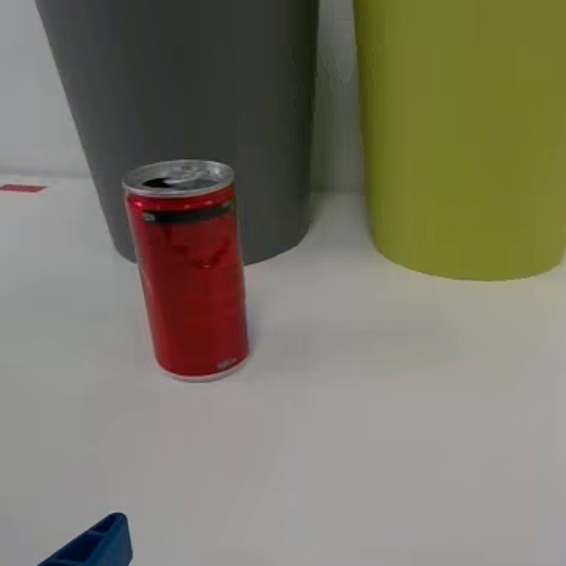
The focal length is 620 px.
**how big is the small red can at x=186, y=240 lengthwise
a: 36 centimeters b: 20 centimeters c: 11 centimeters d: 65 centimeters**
c

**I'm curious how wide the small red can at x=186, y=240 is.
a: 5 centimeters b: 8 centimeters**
a

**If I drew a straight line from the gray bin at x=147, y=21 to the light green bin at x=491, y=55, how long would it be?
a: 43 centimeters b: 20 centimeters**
b

